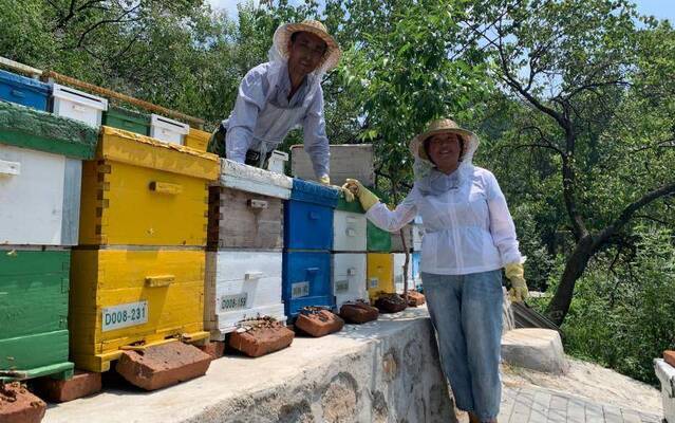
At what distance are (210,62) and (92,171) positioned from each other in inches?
439

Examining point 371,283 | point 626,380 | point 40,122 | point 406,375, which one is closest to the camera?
point 40,122

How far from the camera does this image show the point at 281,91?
324cm

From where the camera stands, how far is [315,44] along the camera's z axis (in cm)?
323

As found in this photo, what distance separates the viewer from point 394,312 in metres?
4.00

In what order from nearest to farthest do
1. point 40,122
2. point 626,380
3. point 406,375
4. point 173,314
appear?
point 40,122
point 173,314
point 406,375
point 626,380

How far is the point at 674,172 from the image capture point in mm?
10111

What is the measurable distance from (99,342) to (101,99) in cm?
302

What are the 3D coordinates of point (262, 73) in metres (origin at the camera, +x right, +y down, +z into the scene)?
(-0.44, -0.80, 3.14)

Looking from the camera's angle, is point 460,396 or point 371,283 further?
point 371,283

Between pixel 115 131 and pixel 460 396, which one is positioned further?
pixel 460 396

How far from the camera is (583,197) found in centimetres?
1121

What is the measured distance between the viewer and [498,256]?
3.16 metres

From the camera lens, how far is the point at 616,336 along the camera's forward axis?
360 inches

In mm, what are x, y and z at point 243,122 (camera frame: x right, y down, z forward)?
(-525, -498, 3014)

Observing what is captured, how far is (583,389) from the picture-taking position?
6095 millimetres

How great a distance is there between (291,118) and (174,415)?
7.56 feet

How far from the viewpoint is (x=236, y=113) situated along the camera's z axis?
3045 millimetres

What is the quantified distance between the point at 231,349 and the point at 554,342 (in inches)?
197

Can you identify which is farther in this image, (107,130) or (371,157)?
(371,157)

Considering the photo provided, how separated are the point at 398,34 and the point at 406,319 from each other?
2.12 metres

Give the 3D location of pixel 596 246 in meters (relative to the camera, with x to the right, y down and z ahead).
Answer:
(5.23, 0.72, 10.91)

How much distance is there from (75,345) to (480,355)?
2.13 metres
